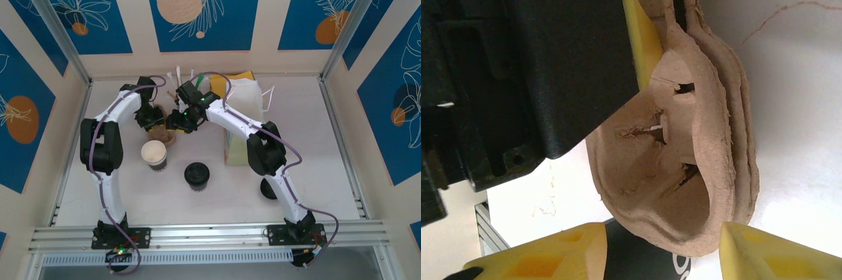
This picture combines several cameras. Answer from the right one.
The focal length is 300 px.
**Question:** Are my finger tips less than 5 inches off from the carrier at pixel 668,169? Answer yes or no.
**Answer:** yes

